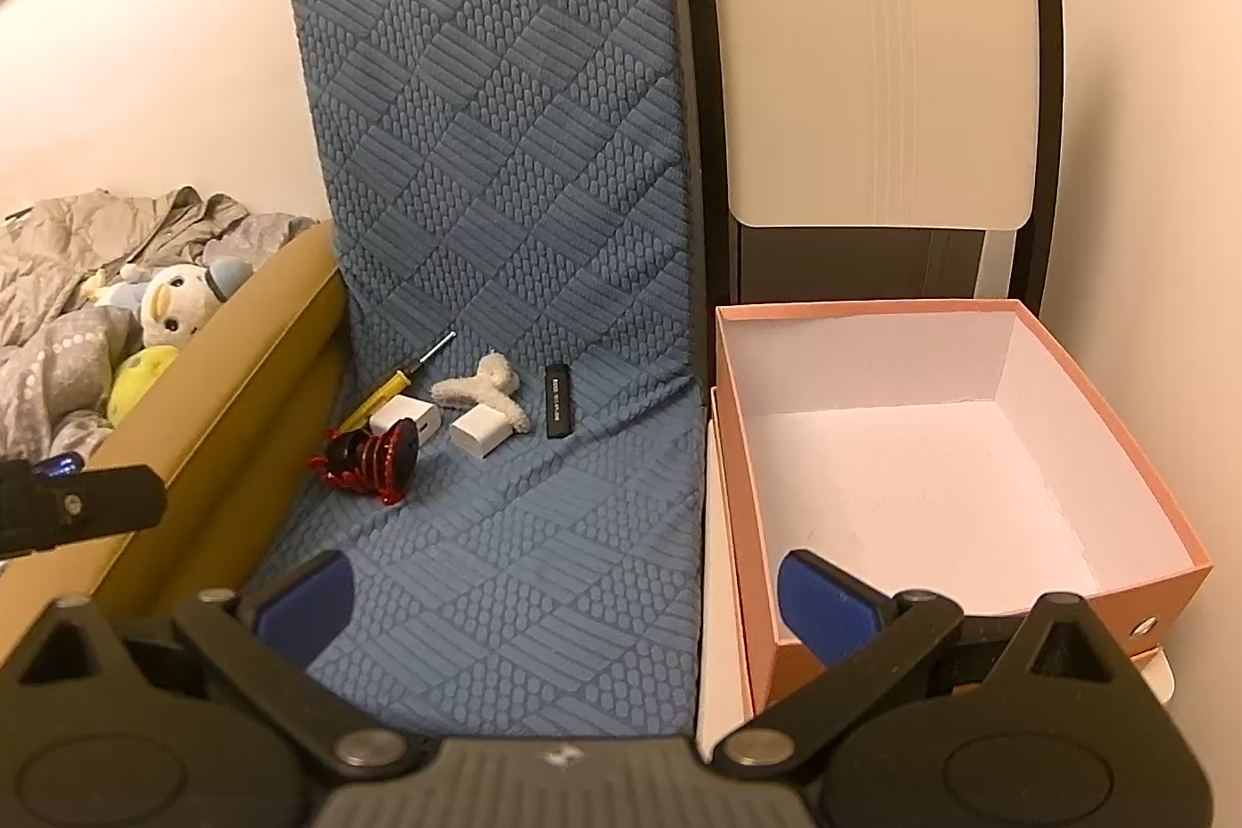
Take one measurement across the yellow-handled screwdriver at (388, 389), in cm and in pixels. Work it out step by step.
Actual size ~ 15.4 cm
Edges: (340, 432), (454, 332)
Size in the image = sqrt((454 - 340)**2 + (432 - 332)**2) = 152 px
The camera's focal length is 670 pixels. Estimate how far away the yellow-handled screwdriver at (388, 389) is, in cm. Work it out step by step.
Depth = focal length * actual size / size in the image = 670 * 15.4 / 152 = 67.9 cm
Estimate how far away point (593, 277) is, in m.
0.599
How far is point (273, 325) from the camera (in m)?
0.557
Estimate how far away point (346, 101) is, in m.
0.548
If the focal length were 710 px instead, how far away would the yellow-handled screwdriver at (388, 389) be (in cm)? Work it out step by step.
Depth = focal length * actual size / size in the image = 710 * 15.4 / 152 = 71.9 cm
